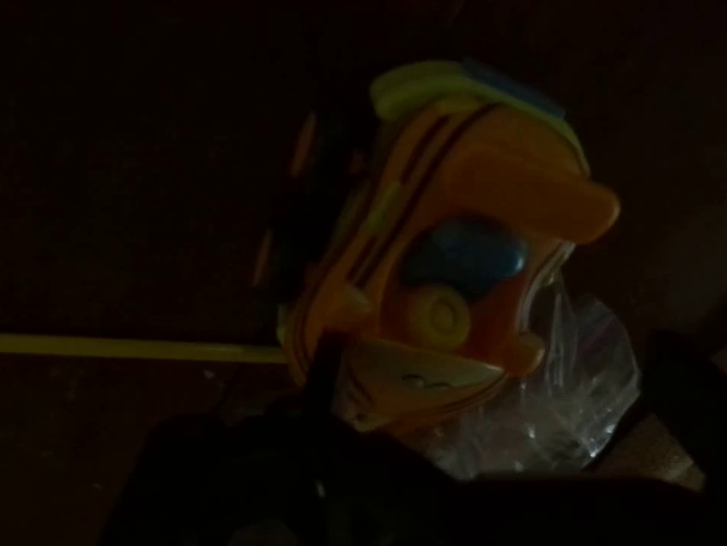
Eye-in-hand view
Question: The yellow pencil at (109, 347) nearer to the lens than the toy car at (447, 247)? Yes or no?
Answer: no

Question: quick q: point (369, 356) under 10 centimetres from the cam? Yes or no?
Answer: no

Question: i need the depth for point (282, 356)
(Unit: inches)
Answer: approximately 9.4 inches

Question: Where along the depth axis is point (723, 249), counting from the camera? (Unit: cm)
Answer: approximately 23.6 centimetres

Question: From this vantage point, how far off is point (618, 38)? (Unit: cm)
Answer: approximately 17.9 centimetres

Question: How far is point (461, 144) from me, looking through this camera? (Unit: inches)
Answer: approximately 5.3 inches

